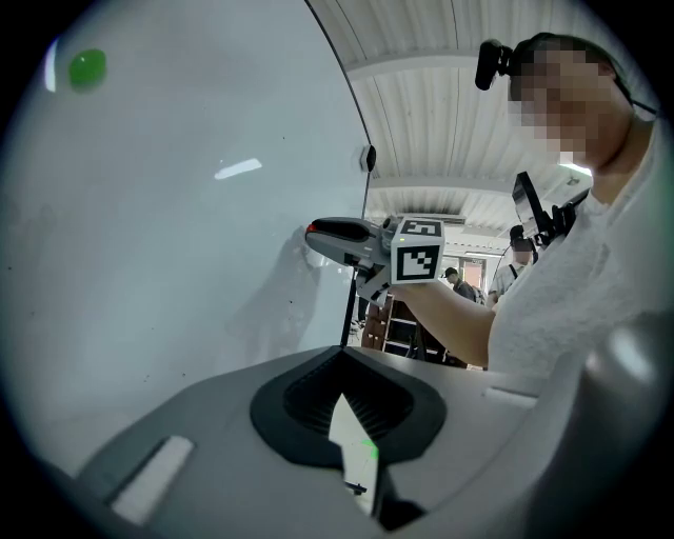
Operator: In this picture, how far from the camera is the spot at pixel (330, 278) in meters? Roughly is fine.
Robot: ~0.4 metres
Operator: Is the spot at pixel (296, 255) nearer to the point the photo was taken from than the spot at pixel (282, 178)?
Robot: no
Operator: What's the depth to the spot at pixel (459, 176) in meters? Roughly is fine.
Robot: ~1.9 metres
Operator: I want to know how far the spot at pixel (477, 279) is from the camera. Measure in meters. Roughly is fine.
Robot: ~4.2 metres
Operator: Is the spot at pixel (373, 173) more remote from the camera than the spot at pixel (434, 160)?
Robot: yes
